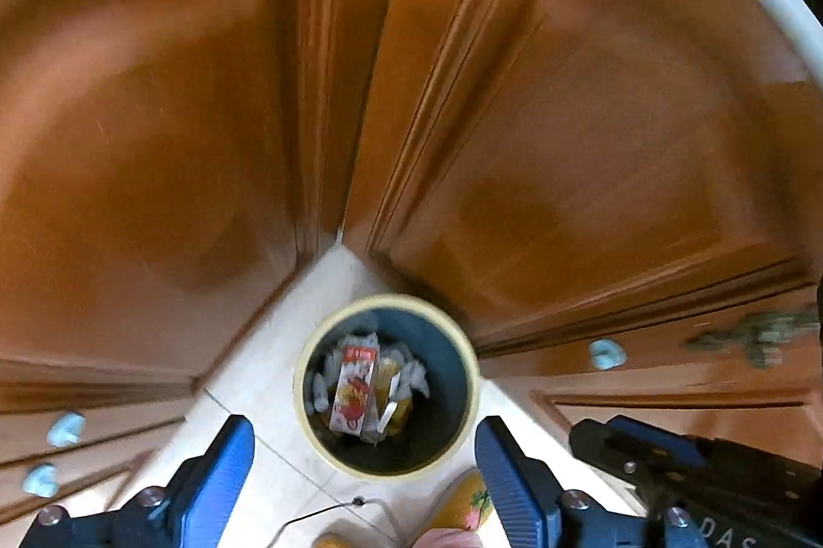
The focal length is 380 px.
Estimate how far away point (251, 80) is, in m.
0.162
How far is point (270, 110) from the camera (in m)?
0.201
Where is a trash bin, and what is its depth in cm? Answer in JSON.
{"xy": [441, 420], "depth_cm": 53.7}
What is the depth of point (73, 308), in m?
0.169
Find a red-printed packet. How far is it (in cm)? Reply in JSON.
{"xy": [353, 392], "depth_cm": 56.6}
